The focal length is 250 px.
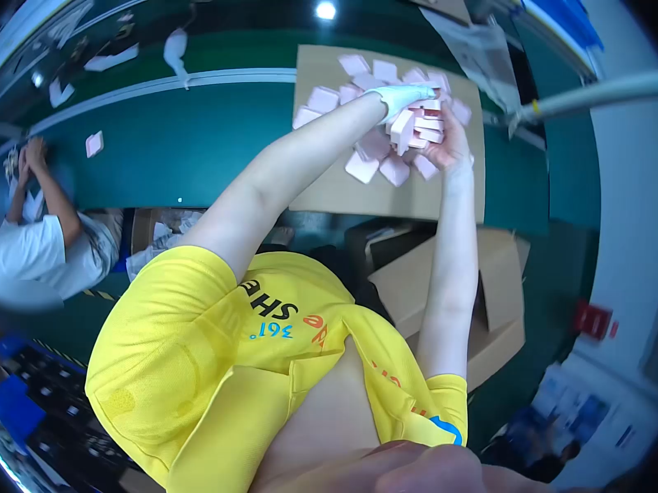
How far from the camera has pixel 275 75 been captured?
47.7 centimetres

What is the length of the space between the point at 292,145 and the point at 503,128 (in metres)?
0.676

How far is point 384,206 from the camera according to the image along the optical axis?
1.809ft

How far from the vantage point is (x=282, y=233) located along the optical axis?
1.241m

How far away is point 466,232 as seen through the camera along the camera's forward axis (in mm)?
328

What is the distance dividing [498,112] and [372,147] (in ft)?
1.570

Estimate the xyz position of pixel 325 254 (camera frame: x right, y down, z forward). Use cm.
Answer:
(-1.2, 3.0, 92.1)

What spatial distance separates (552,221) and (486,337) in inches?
19.69

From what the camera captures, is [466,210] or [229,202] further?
[466,210]

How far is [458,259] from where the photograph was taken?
1.059ft

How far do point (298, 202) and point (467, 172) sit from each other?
1.103ft

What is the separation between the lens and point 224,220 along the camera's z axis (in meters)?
0.230

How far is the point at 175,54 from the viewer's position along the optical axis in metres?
0.396

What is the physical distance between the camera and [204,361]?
5.27 inches

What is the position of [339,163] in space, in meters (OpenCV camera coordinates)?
(0.022, -0.173, 0.513)

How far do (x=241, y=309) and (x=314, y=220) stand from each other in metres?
1.107

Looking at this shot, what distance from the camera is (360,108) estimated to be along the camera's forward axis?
0.293 meters

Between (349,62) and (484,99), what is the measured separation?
1.446 feet

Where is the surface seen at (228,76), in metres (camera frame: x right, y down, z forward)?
(-0.232, -0.401, 0.462)
